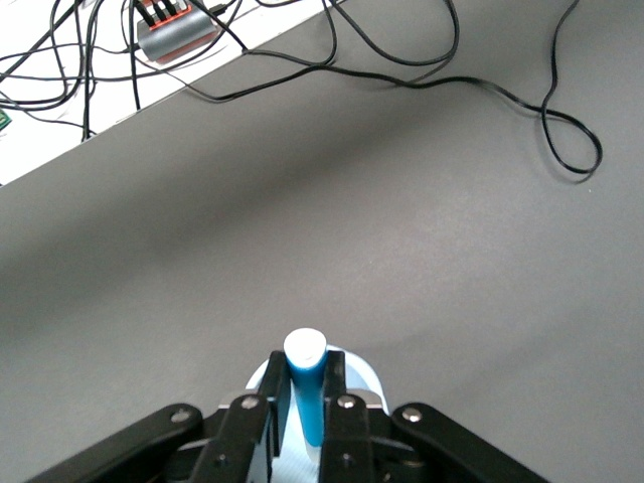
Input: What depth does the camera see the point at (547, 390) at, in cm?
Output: 29.6cm
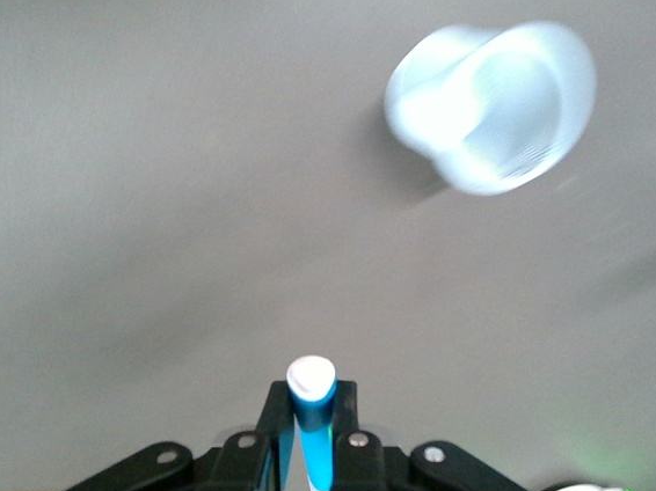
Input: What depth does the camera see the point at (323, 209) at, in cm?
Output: 36.8cm
